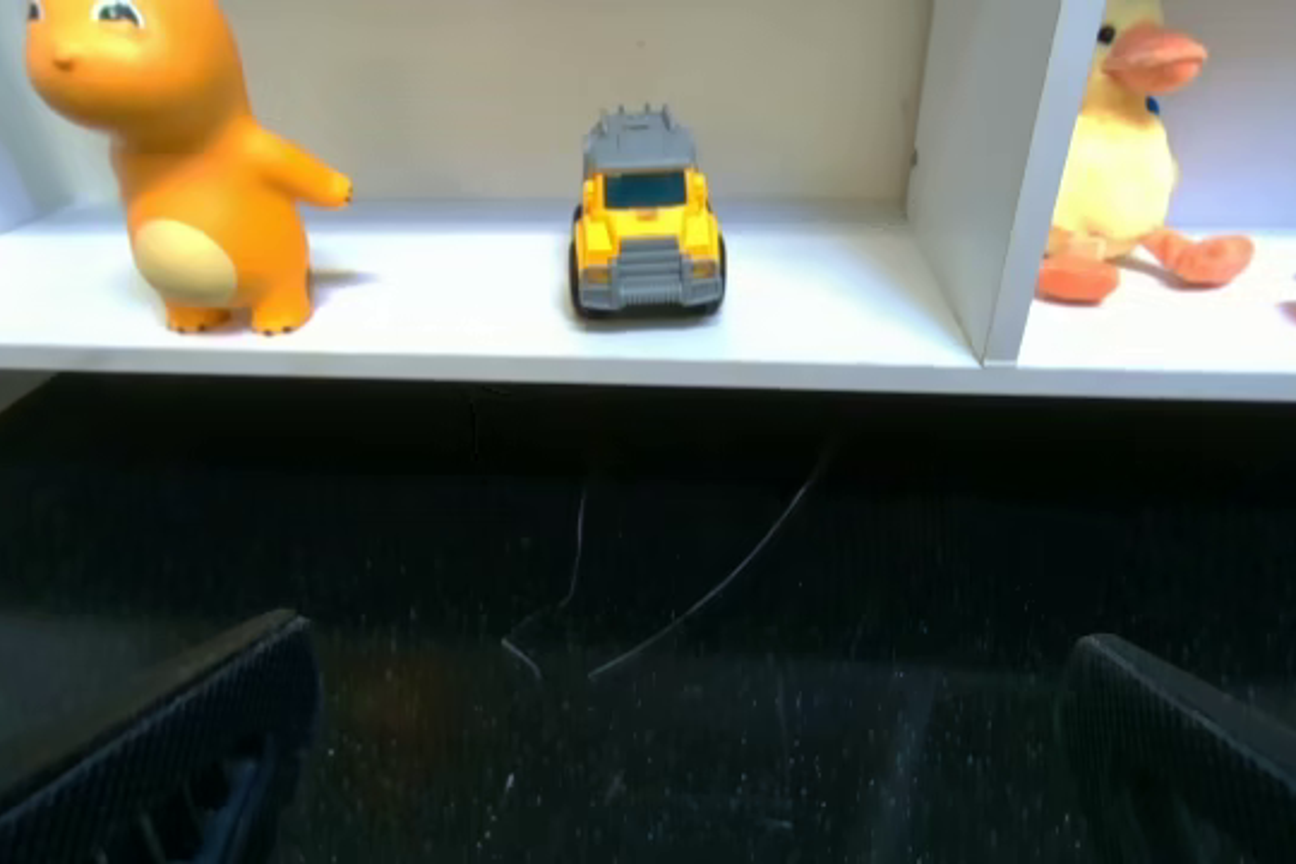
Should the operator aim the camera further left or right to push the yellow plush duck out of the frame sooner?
Left
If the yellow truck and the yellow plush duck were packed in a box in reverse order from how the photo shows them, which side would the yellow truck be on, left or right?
Right
